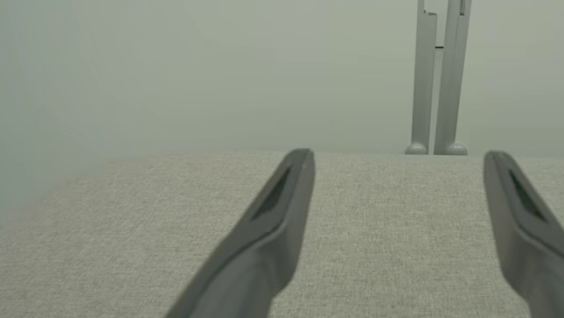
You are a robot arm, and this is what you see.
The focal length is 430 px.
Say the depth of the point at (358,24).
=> 66.4 cm
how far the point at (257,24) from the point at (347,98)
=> 18.6 cm
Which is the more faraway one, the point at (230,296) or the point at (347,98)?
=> the point at (347,98)
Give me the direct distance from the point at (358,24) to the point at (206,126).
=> 31.7 cm
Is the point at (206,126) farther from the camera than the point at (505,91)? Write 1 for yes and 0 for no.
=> 1
